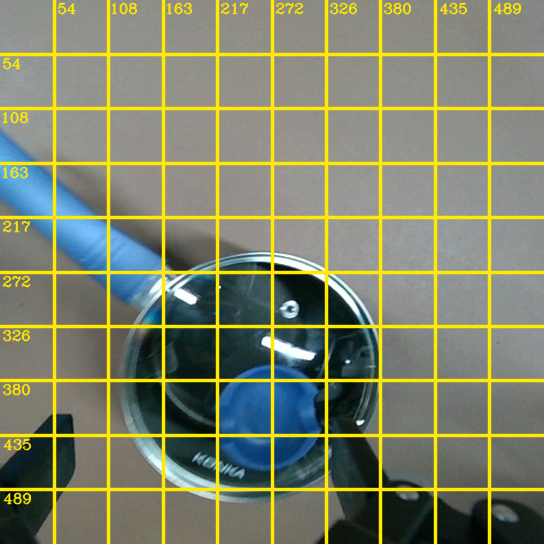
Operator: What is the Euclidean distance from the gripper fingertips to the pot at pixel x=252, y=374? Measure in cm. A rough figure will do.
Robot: 8 cm.
